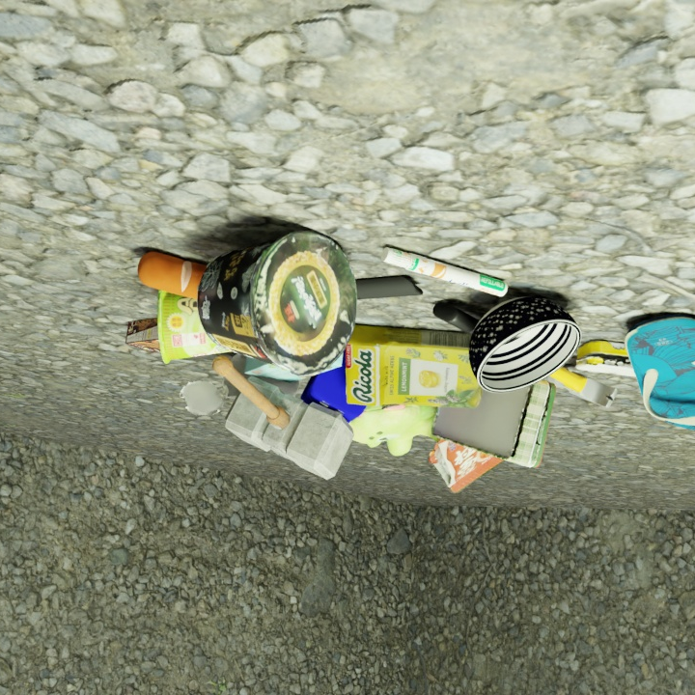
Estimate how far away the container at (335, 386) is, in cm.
127.7
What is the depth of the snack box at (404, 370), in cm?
115.2
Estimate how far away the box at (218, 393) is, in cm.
137.2
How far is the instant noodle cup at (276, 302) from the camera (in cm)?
87.2
